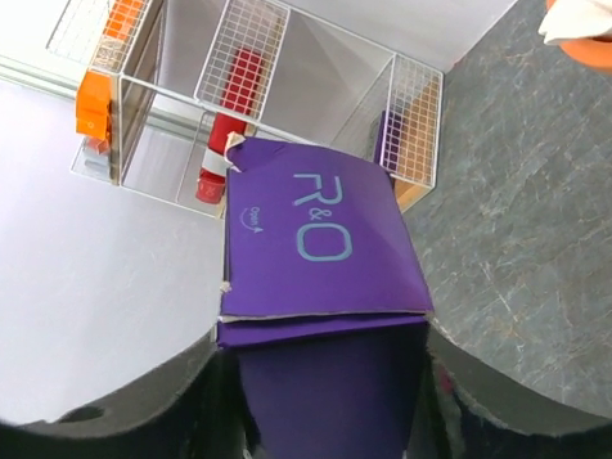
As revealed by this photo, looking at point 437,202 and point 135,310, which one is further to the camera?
point 135,310

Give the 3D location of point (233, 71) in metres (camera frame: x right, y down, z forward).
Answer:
(-0.096, -0.209, 0.678)

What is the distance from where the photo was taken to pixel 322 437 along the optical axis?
0.117 meters

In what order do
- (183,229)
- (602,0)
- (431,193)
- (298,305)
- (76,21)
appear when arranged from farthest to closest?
(183,229), (76,21), (431,193), (602,0), (298,305)

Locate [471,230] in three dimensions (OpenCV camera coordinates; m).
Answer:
(0.182, 0.002, 0.545)

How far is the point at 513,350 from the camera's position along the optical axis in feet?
1.400

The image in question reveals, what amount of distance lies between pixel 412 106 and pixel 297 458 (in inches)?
28.06

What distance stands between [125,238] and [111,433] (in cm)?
89.4

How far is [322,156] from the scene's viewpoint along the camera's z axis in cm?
13.8

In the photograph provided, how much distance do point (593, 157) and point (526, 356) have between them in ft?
0.571

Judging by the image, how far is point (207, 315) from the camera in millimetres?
899

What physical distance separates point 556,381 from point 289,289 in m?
0.346

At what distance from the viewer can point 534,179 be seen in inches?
18.42

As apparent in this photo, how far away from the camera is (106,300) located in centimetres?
86.2

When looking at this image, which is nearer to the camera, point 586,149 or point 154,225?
point 586,149

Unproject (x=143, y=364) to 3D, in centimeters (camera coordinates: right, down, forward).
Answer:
(-27.1, 22.6, 84.5)

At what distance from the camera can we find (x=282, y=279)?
106 mm

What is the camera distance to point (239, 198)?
12.4 cm

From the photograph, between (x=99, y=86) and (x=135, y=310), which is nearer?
(x=99, y=86)

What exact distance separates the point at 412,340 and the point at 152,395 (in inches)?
2.06

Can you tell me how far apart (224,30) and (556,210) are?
0.470 m

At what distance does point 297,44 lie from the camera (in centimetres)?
74.2

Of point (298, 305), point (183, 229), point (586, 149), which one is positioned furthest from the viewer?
point (183, 229)
